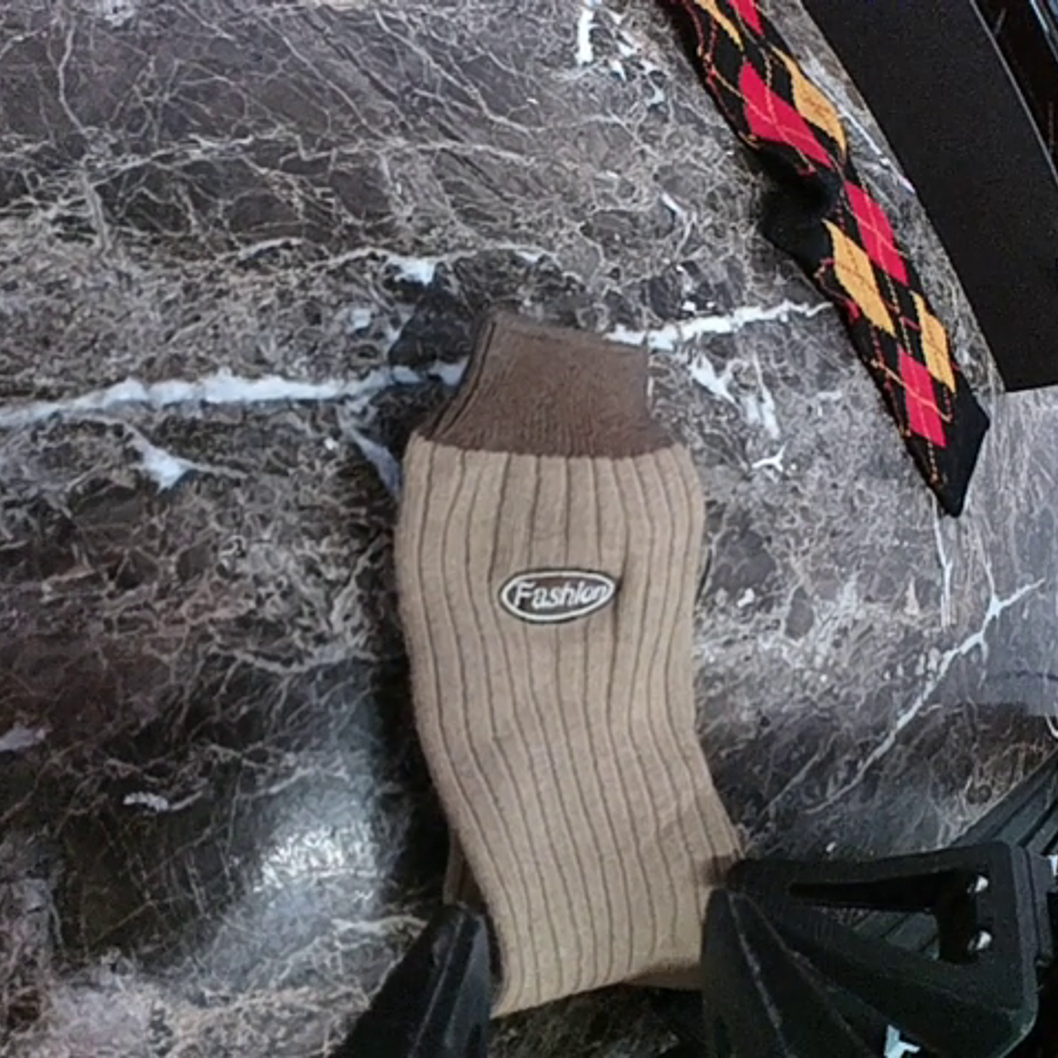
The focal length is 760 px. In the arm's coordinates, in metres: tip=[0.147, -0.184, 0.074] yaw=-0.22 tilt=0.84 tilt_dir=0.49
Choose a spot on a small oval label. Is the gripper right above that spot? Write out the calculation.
Small oval label: at (541, 596)
Going straight down, the gripper lands at: (379, 819)
Offset right in the picture ≈ 0.029 m
Offset up in the picture ≈ 0.046 m
Picture right, in the arm's axes = (cos(yaw), sin(yaw)) = (cos(-0.22), sin(-0.22)) = (0.976, -0.218)
Picture up, in the arm's axes = (-sin(yaw), cos(yaw)) = (0.218, 0.976)
Move = offset right · picture right + offset up · picture up = 0.029 · (0.976, -0.218) + 0.046 · (0.218, 0.976) = (0.038, 0.039) m
New position = tip + move = (0.147, -0.184) + (0.038, 0.039) = (0.185, -0.145) m
Length of the move = √(0.038² + 0.039²) = 0.054 m
Lined up (within 0.02 m)? 0.054 ≥ 0.02, so no
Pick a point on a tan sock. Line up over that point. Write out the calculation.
Tan sock: at (549, 530)
Going straight down, the gripper lands at: (379, 819)
Offset right in the picture ≈ 0.029 m
Offset up in the picture ≈ 0.060 m
Picture right, in the arm's axes = (cos(yaw), sin(yaw)) = (cos(-0.22), sin(-0.22)) = (0.976, -0.218)
Picture up, in the arm's axes = (-sin(yaw), cos(yaw)) = (0.218, 0.976)
Move = offset right · picture right + offset up · picture up = 0.029 · (0.976, -0.218) + 0.060 · (0.218, 0.976) = (0.041, 0.052) m
New position = tip + move = (0.147, -0.184) + (0.041, 0.052) = (0.188, -0.132) m
Length of the move = √(0.041² + 0.052²) = 0.066 m
Lined up to begin with (within 0.02 m)? 0.066 ≥ 0.02, so no
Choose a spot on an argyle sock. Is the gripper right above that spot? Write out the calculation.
Argyle sock: at (825, 221)
Going straight down, the gripper lands at: (379, 819)
Offset right in the picture ≈ 0.167 m
Offset up in the picture ≈ 0.184 m
Picture right, in the arm's axes = (cos(yaw), sin(yaw)) = (cos(-0.22), sin(-0.22)) = (0.976, -0.218)
Picture up, in the arm's axes = (-sin(yaw), cos(yaw)) = (0.218, 0.976)
Move = offset right · picture right + offset up · picture up = 0.167 · (0.976, -0.218) + 0.184 · (0.218, 0.976) = (0.203, 0.143) m
New position = tip + move = (0.147, -0.184) + (0.203, 0.143) = (0.350, -0.041) m
Length of the move = √(0.203² + 0.143²) = 0.248 m
Lined up (within 0.02 m)? 0.248 ≥ 0.02, so no
